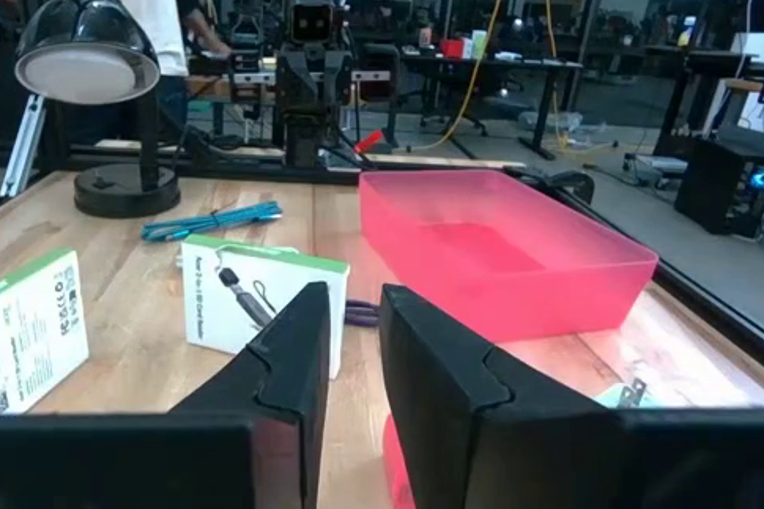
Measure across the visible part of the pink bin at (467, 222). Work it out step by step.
Actual span ~ 27.6 cm
Edge pixels: (361, 186), (621, 321)
Apparent span = sqrt((621 - 361)**2 + (321 - 186)**2) = 293 px
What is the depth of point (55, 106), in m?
0.714
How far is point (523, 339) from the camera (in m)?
0.414
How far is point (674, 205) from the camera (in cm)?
330.1
